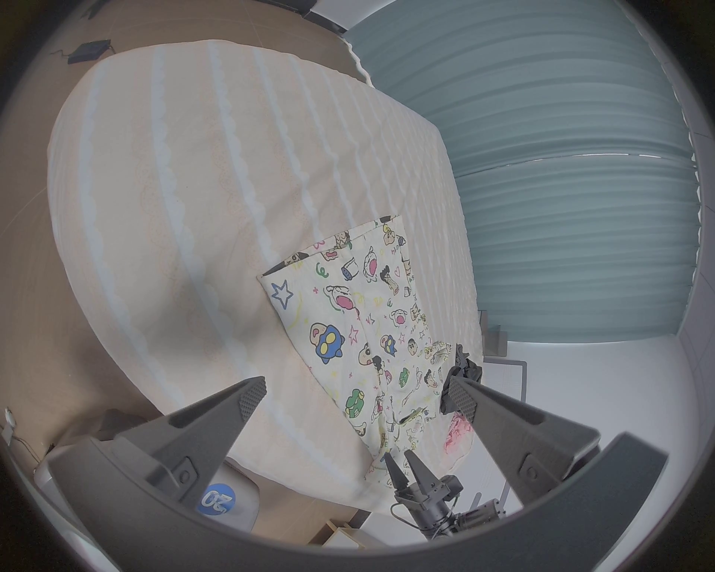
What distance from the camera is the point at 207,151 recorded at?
138mm

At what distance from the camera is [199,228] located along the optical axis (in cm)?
14.0

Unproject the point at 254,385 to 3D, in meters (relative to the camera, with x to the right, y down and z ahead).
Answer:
(-0.053, 0.051, 0.085)

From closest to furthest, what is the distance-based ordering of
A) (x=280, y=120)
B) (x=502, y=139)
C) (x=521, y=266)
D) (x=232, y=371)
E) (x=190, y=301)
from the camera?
1. (x=190, y=301)
2. (x=232, y=371)
3. (x=280, y=120)
4. (x=502, y=139)
5. (x=521, y=266)

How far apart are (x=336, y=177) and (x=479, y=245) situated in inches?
61.42

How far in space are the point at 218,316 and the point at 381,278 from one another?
0.862 feet

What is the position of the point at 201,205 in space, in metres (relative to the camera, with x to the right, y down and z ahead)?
(-0.145, -0.075, 0.140)

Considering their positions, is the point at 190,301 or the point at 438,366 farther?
the point at 438,366

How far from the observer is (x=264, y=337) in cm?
18.8

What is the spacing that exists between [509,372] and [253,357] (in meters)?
2.02

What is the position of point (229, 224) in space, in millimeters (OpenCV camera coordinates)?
(-125, -60, 162)

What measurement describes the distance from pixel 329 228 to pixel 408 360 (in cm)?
34.6

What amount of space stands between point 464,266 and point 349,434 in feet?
3.33

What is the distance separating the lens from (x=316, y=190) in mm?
249

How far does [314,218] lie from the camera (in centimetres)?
24.4

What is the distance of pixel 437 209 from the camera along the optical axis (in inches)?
26.41

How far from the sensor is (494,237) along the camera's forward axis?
4.318 feet

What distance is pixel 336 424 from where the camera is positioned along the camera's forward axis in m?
0.25

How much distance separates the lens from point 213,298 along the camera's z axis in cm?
15.0

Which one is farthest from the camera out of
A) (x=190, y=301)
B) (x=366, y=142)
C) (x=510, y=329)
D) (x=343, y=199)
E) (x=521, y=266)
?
(x=510, y=329)

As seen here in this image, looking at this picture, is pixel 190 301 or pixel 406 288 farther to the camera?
pixel 406 288

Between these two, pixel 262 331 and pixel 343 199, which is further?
pixel 343 199

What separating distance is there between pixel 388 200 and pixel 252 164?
11.50 inches
